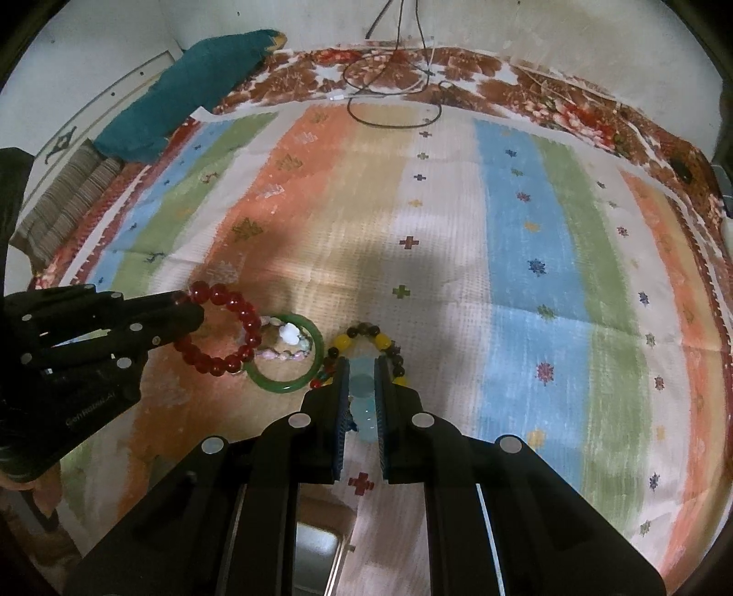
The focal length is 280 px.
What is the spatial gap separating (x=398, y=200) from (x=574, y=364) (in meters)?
0.262

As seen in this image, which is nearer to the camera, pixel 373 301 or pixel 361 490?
pixel 361 490

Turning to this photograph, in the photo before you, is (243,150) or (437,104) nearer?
(243,150)

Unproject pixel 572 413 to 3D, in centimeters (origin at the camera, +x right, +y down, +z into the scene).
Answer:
(18.6, 10.2, 18.7)

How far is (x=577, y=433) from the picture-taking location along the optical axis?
0.585 feet

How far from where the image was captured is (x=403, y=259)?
27.6 centimetres

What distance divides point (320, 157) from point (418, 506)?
42.9cm

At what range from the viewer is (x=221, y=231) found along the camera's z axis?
31.4 centimetres

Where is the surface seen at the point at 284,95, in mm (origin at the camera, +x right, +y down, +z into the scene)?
(-194, -489, 524)

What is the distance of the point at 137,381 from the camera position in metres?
0.081

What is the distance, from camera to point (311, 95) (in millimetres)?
505

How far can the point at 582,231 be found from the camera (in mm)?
284

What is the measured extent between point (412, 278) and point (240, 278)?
0.178 metres

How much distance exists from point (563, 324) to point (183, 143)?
2.510ft

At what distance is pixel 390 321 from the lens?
0.807ft

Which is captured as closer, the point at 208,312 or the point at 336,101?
the point at 208,312

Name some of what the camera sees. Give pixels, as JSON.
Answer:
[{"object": "pale blue bead bracelet", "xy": [361, 394]}, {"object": "small pinkish bracelet", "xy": [287, 345]}, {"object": "metal clasp", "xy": [351, 548]}]

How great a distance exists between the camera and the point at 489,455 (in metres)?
0.066
